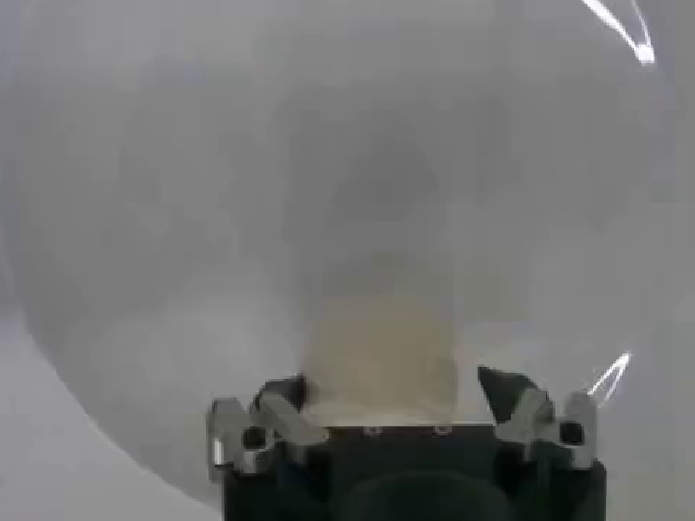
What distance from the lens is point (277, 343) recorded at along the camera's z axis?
0.732 feet

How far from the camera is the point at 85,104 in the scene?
0.666ft

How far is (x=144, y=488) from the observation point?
8.70 inches

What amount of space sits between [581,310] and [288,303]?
15.4 cm

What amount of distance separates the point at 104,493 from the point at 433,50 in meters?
0.254

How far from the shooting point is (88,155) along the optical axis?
0.205 meters

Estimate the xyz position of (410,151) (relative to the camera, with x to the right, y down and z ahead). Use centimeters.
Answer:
(3.0, -5.1, 22.6)

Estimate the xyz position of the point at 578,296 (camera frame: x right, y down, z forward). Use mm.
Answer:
(123, 19, 245)

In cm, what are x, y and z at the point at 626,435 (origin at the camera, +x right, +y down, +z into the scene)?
(15.9, 9.9, 25.9)

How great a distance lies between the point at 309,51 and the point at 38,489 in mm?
229

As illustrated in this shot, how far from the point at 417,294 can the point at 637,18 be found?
17.8 centimetres

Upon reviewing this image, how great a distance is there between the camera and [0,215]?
0.204 m

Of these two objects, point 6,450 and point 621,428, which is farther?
point 621,428

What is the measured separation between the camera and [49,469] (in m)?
0.215

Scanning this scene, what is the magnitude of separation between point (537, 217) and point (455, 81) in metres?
0.079

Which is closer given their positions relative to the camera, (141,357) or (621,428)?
(141,357)

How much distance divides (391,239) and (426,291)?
0.031 m

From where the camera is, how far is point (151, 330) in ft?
0.703

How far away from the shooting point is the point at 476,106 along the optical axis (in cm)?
22.8

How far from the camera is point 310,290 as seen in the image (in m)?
0.224
